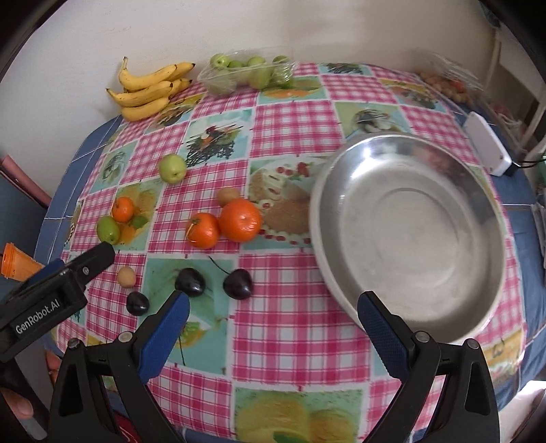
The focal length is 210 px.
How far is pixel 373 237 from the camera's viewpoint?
0.187 m

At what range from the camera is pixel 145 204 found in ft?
0.848

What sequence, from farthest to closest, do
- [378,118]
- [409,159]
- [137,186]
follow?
1. [137,186]
2. [378,118]
3. [409,159]

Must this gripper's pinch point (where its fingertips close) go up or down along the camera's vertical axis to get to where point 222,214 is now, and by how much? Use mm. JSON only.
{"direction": "up", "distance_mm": 55}

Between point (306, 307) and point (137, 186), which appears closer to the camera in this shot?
point (306, 307)

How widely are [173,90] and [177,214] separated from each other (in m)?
0.351

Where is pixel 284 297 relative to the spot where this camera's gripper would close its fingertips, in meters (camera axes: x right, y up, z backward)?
(0.010, -0.020, -0.051)

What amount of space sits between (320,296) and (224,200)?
133 mm

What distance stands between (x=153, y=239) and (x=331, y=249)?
206 millimetres

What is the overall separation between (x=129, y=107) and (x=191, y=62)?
0.624 feet

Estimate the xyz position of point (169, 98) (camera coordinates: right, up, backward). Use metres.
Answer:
(-0.237, 0.312, -0.365)

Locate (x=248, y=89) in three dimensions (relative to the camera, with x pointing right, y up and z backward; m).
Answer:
(-0.045, 0.274, -0.327)

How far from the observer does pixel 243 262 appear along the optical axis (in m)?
0.200

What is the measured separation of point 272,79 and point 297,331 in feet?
1.260

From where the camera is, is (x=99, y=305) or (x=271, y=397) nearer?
(x=271, y=397)

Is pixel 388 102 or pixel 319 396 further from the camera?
pixel 388 102

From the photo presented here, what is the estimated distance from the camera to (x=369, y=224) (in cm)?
19.3

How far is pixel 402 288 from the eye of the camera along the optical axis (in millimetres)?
162

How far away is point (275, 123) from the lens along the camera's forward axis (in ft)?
0.896

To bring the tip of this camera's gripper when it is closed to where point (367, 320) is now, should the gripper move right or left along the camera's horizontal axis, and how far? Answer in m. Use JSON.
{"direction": "right", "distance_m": 0.047}

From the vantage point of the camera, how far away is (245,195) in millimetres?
232

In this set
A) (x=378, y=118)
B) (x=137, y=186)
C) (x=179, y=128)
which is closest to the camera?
(x=378, y=118)

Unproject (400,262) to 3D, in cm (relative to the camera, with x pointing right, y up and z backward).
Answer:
(12.2, -2.7, -17.2)

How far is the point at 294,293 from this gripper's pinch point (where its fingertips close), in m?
0.057

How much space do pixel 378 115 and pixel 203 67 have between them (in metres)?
0.418

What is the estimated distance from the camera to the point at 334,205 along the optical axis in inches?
7.74

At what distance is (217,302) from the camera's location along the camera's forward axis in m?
0.188
